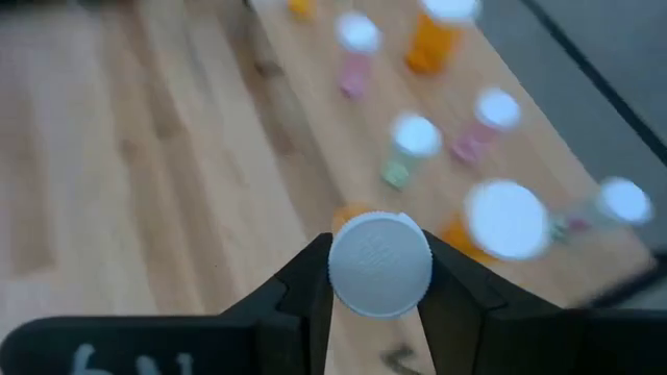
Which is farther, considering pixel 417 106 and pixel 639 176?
pixel 639 176

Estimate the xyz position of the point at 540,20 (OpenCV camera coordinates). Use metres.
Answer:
(1.099, -0.912, 1.802)

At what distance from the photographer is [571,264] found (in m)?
0.24

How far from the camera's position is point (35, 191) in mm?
397

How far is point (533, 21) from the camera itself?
1.79 meters

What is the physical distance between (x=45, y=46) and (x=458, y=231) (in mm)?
610

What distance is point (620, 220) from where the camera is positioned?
207mm

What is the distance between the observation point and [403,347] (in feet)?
1.15

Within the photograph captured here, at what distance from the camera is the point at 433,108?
0.29 metres

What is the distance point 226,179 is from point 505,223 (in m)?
0.33

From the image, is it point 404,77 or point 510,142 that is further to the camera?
point 404,77

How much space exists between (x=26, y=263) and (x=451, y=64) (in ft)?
1.61

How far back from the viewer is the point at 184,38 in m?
0.50

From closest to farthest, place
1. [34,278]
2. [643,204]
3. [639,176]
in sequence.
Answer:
1. [643,204]
2. [34,278]
3. [639,176]

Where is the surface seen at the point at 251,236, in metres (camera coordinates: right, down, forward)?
(-0.098, 0.055, 0.389)

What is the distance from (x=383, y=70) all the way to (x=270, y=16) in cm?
12.5

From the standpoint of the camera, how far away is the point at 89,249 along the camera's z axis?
37.4cm
